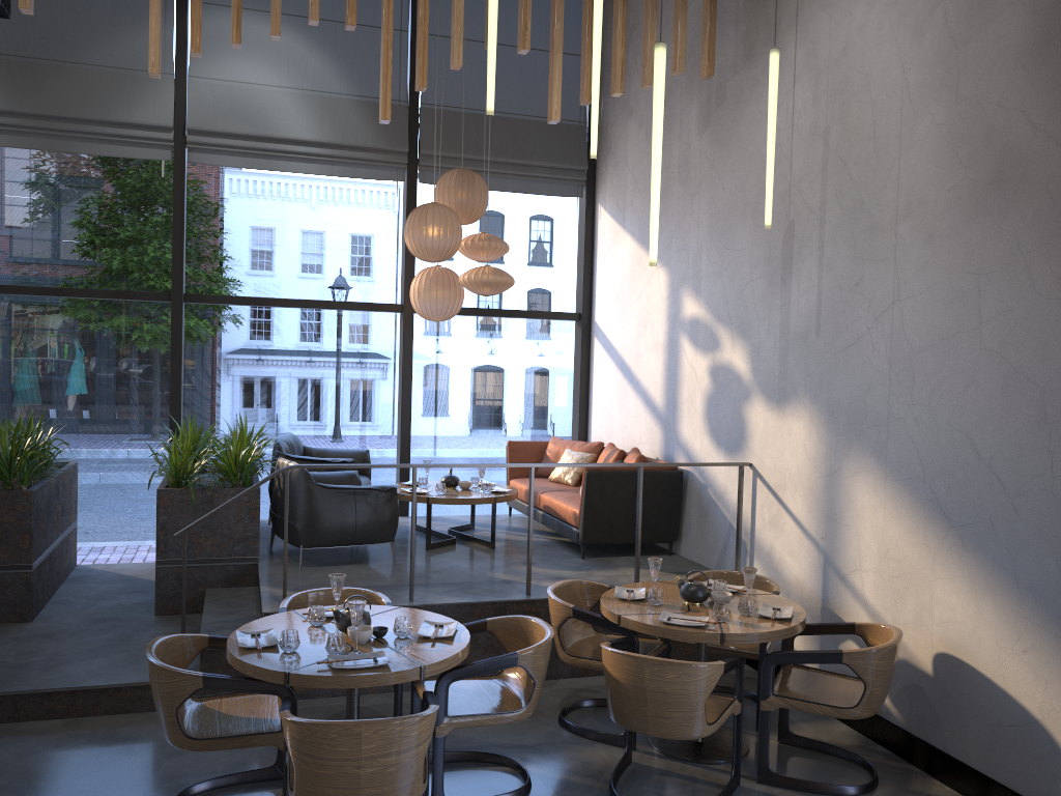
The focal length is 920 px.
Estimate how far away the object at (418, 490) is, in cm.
745.2
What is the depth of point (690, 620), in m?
4.60
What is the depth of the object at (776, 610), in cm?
481.3
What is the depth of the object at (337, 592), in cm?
445.7
